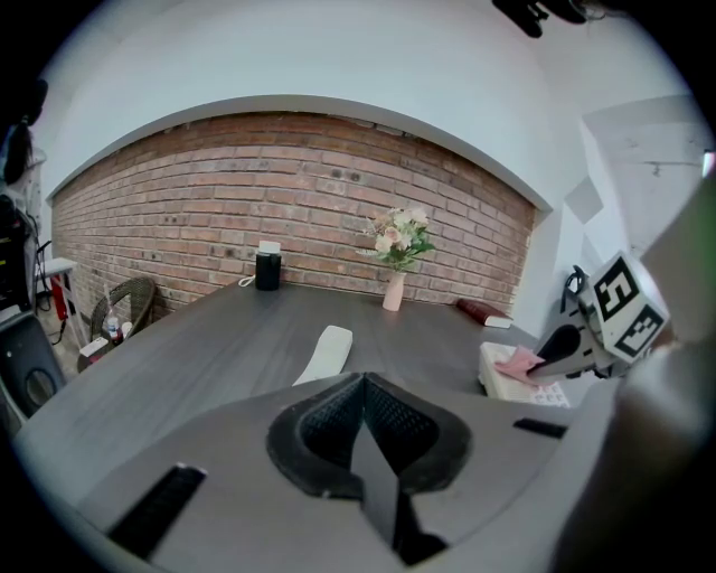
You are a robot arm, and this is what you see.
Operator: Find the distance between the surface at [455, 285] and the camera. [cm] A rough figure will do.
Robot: Approx. 73 cm.
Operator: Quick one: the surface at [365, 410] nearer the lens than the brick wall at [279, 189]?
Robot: Yes.
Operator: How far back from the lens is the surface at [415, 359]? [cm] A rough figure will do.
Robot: Approx. 30 cm.
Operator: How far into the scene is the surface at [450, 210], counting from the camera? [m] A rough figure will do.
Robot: Approx. 0.64 m.
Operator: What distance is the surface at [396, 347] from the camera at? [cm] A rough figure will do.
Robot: Approx. 34 cm.
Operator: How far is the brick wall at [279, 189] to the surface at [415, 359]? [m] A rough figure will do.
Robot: Approx. 0.70 m.
